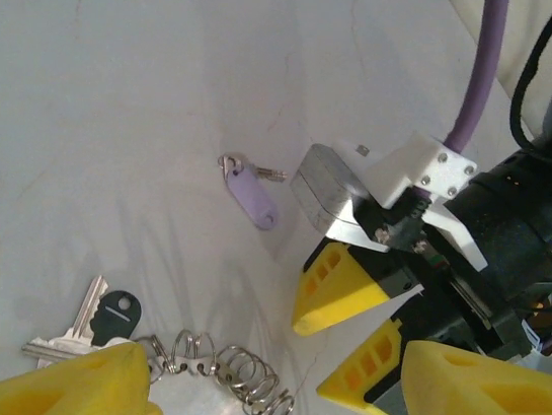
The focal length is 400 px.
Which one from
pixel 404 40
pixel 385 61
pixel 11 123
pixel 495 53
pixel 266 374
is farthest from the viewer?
pixel 404 40

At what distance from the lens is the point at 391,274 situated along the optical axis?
0.711 feet

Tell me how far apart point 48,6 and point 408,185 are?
235 mm

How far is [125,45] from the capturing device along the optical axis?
257 mm

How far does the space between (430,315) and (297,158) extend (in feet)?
0.565

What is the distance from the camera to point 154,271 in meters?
0.220

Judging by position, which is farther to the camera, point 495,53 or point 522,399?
point 495,53

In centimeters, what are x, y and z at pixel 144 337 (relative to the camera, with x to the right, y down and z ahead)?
(-6.9, 6.8, 20.5)

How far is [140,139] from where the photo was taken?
24.1cm

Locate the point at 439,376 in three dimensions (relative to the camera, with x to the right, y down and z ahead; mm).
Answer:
(30, 32, 74)

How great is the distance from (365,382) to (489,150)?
1.424 feet

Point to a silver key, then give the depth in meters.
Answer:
(87,307), 0.194 meters

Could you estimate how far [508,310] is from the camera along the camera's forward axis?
159 millimetres

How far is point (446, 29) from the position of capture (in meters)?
0.565

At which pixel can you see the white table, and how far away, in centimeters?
(97, 92), 23.5 centimeters

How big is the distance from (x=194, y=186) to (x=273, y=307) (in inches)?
3.65

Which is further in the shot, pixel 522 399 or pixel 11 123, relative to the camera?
pixel 11 123

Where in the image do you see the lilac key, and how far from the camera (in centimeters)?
(251, 196), 27.4 centimeters

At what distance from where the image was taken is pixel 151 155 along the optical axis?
0.242 metres

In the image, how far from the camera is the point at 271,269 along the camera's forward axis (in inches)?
10.42
